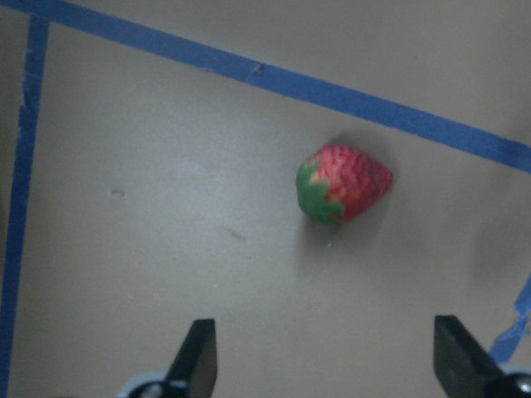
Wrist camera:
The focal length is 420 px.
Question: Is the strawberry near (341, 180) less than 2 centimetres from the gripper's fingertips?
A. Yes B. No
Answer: B

